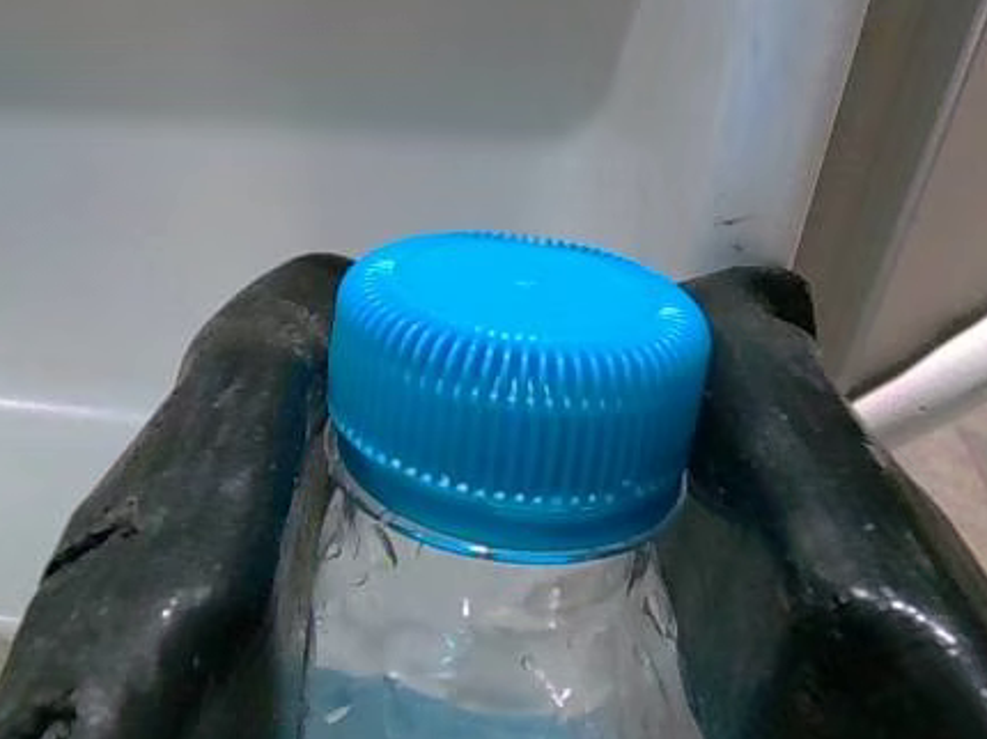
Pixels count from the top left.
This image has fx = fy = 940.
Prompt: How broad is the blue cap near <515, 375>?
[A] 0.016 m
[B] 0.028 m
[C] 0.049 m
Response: [B]

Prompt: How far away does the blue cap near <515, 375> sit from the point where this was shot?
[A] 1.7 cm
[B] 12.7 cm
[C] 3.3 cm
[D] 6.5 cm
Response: [D]

